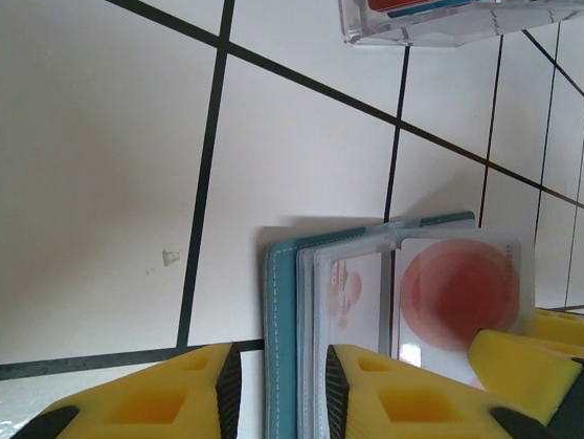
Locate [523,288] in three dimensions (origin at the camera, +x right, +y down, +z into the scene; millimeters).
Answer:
(105, 31, 191)

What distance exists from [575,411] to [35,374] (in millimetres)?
163

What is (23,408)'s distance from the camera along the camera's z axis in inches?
4.03

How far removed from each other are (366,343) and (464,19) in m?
0.143

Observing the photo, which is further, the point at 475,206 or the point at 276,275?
the point at 475,206

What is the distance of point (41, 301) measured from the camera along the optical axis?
0.338 ft

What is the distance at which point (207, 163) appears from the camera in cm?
13.2

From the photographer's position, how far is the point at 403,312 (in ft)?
0.635

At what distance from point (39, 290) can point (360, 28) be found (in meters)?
0.150

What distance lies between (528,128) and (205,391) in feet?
1.047

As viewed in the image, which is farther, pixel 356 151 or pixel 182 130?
pixel 356 151

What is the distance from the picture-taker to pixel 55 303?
0.106m

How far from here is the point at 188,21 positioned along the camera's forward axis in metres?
0.124

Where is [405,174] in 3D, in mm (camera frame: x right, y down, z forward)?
(56, -22, 206)

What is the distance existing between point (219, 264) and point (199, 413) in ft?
0.257

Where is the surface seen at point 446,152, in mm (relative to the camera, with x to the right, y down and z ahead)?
(85, -37, 231)

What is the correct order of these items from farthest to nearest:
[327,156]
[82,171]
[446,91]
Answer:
[446,91] > [327,156] > [82,171]

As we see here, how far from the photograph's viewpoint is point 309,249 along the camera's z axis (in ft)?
0.493

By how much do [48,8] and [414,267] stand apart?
168mm

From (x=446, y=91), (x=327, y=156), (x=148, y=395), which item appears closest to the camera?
(x=148, y=395)

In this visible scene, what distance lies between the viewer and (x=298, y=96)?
15.6 centimetres

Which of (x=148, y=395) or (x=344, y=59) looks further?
(x=344, y=59)

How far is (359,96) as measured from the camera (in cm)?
17.9
